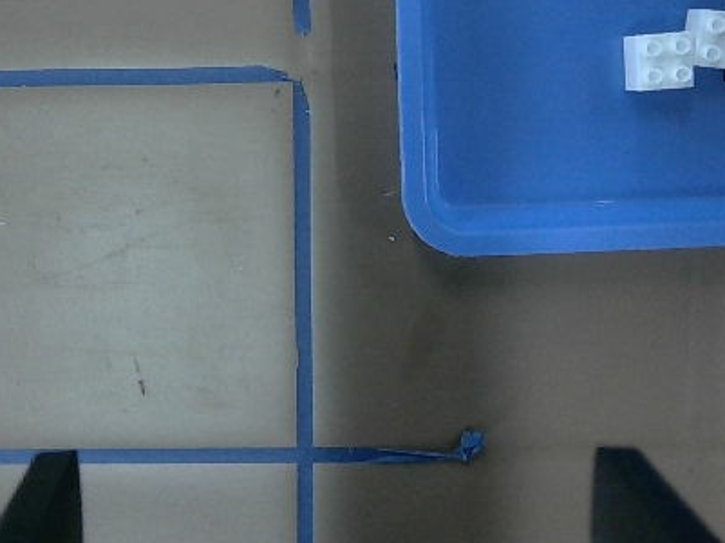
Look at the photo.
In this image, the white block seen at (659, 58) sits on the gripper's right.
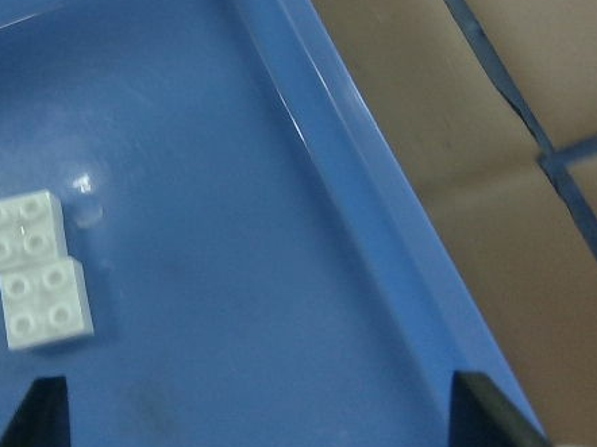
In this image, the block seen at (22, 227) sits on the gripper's left.
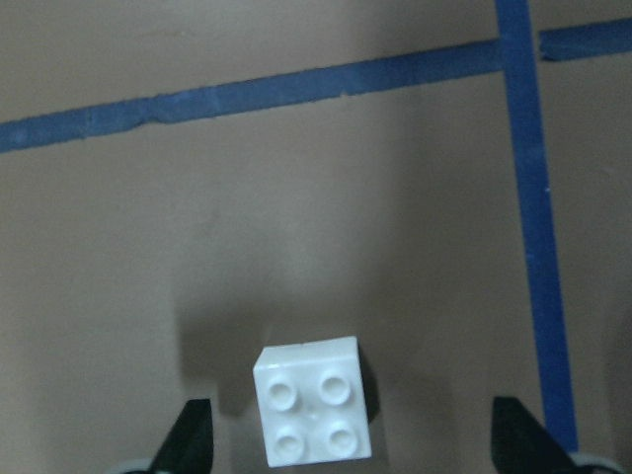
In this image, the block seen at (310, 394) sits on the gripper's left.
